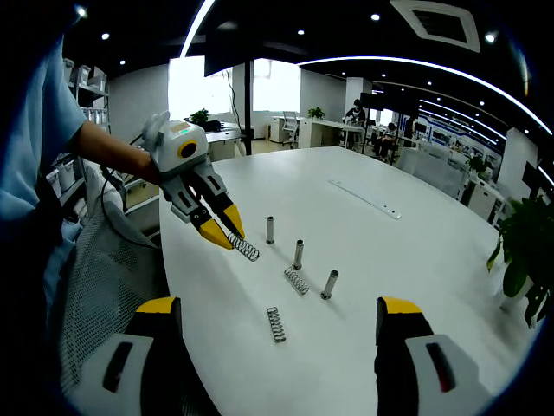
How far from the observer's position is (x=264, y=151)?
3.810m

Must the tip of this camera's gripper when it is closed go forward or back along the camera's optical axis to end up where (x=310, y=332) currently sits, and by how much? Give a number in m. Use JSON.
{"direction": "forward", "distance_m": 0.084}

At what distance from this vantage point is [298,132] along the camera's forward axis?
402.8 cm

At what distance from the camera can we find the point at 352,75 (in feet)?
13.904

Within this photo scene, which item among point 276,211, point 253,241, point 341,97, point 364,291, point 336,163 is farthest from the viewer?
point 341,97

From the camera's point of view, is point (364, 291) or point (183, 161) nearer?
point (183, 161)

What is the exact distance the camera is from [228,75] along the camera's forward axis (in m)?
3.262

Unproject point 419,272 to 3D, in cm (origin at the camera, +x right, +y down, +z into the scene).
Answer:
(29.1, 12.0, 28.6)

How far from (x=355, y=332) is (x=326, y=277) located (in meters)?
0.109

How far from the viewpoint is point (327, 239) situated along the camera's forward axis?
37.7 centimetres

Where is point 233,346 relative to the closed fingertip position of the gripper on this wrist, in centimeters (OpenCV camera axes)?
(-6.5, 10.8, 6.1)

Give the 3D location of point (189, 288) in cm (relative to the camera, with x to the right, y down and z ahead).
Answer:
(-14.9, 12.0, 25.6)

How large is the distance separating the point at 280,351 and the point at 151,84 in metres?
4.761

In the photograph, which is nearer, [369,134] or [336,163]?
[336,163]

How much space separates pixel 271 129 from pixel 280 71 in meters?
1.797

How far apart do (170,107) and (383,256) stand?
458.8cm

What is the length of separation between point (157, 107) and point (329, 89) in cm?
512.9

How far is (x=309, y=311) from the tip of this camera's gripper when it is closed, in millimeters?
143

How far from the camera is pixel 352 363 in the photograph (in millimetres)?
164

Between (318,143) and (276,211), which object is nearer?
(276,211)

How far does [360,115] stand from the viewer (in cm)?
354.4

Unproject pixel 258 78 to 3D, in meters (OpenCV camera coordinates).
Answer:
(-0.565, -3.558, 3.779)

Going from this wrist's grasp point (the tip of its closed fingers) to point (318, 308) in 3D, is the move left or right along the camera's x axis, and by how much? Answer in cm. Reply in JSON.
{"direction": "right", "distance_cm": 5.4}

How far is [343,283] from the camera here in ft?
0.919

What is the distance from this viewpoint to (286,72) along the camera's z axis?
4010mm

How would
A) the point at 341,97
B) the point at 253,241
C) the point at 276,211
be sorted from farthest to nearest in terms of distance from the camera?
1. the point at 341,97
2. the point at 276,211
3. the point at 253,241

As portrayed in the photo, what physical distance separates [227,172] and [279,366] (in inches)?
25.89
